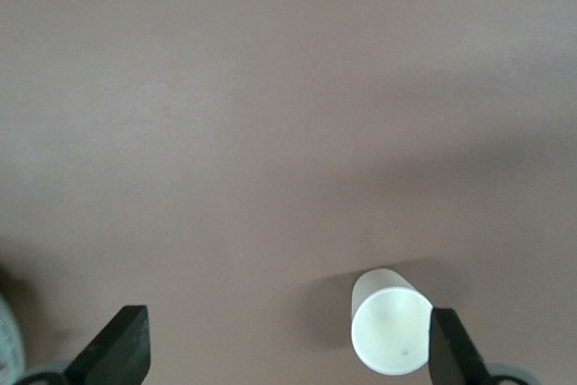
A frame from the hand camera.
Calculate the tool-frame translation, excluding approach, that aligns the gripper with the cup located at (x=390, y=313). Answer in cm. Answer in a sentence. It's 7.2 centimetres to the right and 9.8 centimetres down in the gripper's frame.
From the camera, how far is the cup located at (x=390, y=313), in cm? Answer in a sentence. It's roughly 41.2 centimetres from the lens.
